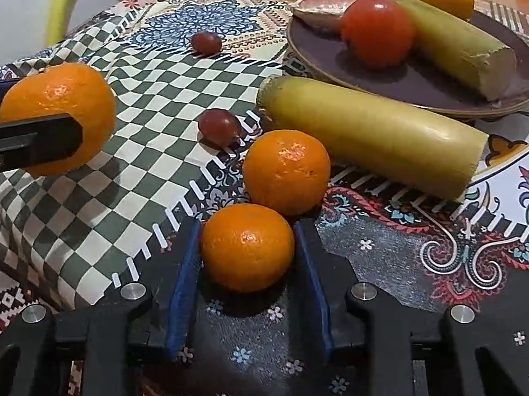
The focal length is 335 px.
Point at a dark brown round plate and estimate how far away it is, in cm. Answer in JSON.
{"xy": [524, 65], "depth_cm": 17.0}
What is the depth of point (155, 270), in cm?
8.7
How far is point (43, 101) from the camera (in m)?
0.121
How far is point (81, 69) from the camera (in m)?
0.138
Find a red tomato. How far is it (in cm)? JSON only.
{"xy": [377, 32], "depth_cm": 17.9}
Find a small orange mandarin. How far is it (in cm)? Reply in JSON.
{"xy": [247, 247], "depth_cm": 10.4}
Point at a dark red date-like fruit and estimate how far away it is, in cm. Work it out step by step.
Pixel: (219, 123)
Edges: (202, 136), (236, 117)
Span in the image = √((236 − 202)² + (136 − 117)²) = 39 px
Actual span ≈ 2.1 cm
Distance from the camera = focal length × actual span / span in the image = 335 × 2.1 / 39 = 18.0 cm
